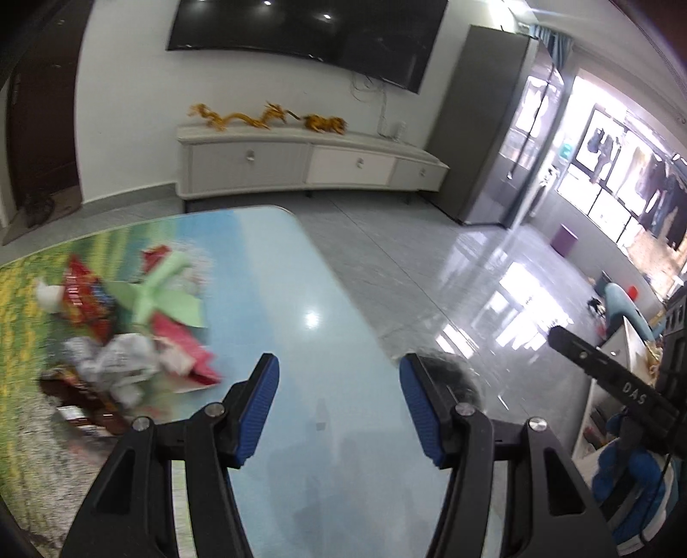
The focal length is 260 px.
The table at x=326, y=300 nearer to the lens than the pink packet at x=188, y=351?
(a) No
(b) Yes
(a)
Need depth of point x=333, y=389 from the camera.
(a) 3.8 inches
(b) 8.4 inches
(c) 18.3 inches
(b)
Checking: how far is the table at x=326, y=300 from the pink packet at x=188, y=351?
(a) 2.4 inches
(b) 9.7 inches
(c) 3.9 inches
(d) 6.1 inches
(d)
How much more distant from the viewpoint is point x=500, y=365 than point x=178, y=285?
(a) 98.9 inches
(b) 52.7 inches
(c) 28.1 inches
(c)
Tell me: point x=403, y=292 or point x=445, y=131, which is nearer the camera?
(a) point x=403, y=292
(b) point x=445, y=131
(a)
Say which is nearer to the lens: point x=203, y=221 or point x=495, y=192.
(a) point x=495, y=192
(b) point x=203, y=221
(b)
